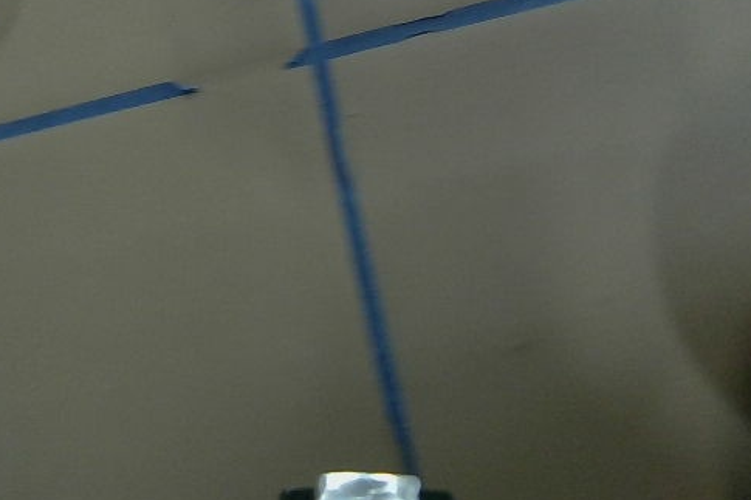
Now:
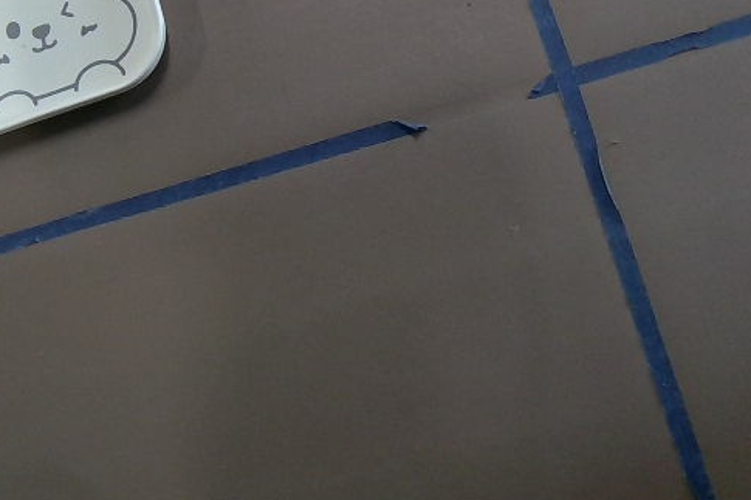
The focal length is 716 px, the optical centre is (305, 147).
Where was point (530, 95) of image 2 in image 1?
[286, 65]
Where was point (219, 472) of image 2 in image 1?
[17, 368]
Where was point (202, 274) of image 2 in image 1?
[10, 205]
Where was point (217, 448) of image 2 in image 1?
[17, 348]
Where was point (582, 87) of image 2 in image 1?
[330, 61]
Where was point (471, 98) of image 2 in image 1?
[236, 65]
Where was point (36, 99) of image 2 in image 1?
out of view
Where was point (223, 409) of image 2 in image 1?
[23, 318]
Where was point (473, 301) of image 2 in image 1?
[222, 243]
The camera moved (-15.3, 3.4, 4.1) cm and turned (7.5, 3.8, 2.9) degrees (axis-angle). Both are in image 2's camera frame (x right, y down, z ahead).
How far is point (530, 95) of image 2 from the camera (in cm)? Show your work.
Match in image 1: (286, 65)
Lens distortion: small
Corrected for the turn = (286, 65) rotated by (-7.5, -3.8, -2.9) degrees = (237, 161)
Shift in x = 237 - 530 = -293 px
Pixels from centre = 237 - 305 = -68 px
Depth = (focal length * move right - pixels from centre * move ahead) / shift = (716 * (-15.3) - (-68) * 4.1) / (-293) = (-10954.8 - (-278.8)) / (-293) = -10676 / (-293) = 36.4 cm
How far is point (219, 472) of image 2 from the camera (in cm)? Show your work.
Match in image 1: (17, 368)
Lens distortion: small
Corrected for the turn = (17, 368) rotated by (-7.5, -3.8, -2.9) degrees = (-42, 501)
Shift in x = -42 - 219 = -261 px
Pixels from centre = -42 - 305 = -347 px
Depth = (focal length * move right - pixels from centre * move ahead) / shift = (716 * (-15.3) - (-347) * 4.1) / (-261) = (-10954.8 - (-1422.7)) / (-261) = -9532.1 / (-261) = 36.5 cm
